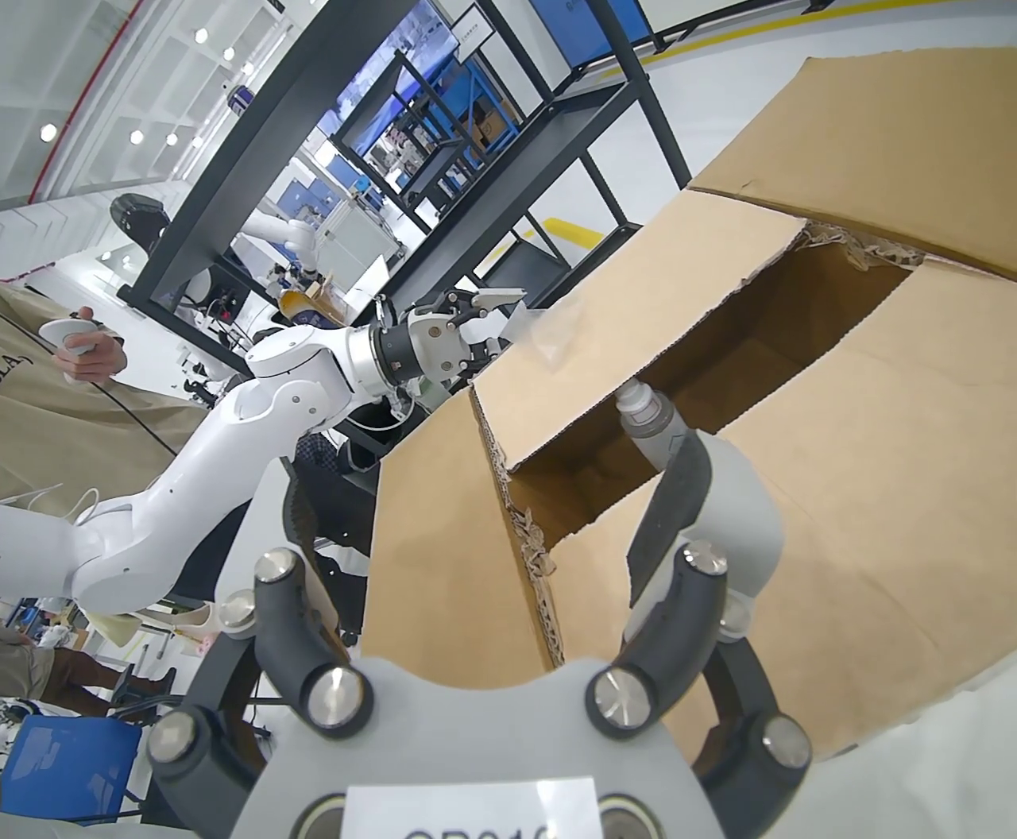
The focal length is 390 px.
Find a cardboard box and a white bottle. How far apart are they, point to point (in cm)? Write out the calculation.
Cardboard box: at (863, 380), depth ≈ 14.5 cm
White bottle: at (651, 420), depth ≈ 26.7 cm
Gap across the image ≈ 4.2 cm
Depth gap = 26.7 − 14.5 = 12.2 cm
Distance = √(gap across the image² + depth gap²) = √(4.2² + 12.2²) = 12.9 cm
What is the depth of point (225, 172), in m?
0.503
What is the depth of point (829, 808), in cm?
18.7
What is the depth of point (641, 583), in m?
0.084
